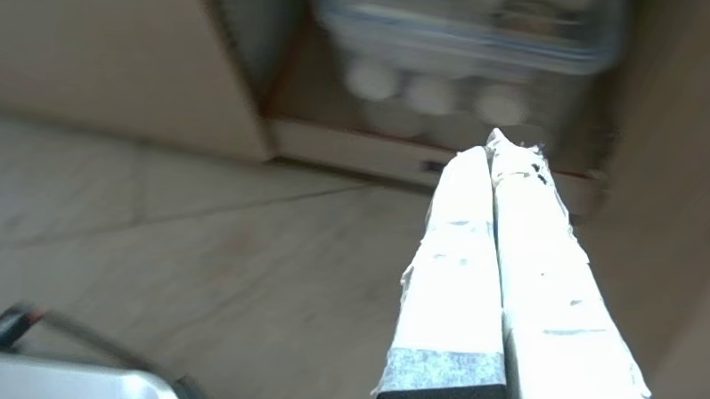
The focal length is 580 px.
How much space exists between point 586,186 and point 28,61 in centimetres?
65.3

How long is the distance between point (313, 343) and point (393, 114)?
0.296 meters

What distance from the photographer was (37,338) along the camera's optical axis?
756mm

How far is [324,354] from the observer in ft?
2.335

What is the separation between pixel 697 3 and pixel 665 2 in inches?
3.16

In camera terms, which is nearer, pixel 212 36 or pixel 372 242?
pixel 212 36

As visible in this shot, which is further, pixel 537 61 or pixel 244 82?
pixel 244 82

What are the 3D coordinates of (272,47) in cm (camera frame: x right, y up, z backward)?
(-10.4, 19.7, -76.5)

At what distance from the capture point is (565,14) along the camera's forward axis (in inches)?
23.80

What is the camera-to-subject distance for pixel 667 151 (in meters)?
0.402

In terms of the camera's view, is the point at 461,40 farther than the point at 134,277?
No

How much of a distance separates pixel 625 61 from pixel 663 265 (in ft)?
0.805

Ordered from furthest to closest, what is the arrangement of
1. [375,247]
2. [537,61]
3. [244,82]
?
[375,247]
[244,82]
[537,61]

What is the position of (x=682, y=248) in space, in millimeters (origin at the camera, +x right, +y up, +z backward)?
(224, -34, -363)

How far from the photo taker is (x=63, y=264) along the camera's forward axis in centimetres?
79.8

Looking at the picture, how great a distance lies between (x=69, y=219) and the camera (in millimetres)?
827

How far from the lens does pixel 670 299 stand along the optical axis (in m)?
0.376

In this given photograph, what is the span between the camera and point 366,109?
701 millimetres

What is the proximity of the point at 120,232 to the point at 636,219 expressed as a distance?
64.9 centimetres

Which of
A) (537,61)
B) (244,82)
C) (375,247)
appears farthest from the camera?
(375,247)

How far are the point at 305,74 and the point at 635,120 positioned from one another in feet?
1.511

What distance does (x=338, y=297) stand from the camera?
74.2 cm

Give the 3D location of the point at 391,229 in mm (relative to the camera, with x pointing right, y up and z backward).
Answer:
(51, -40, -776)
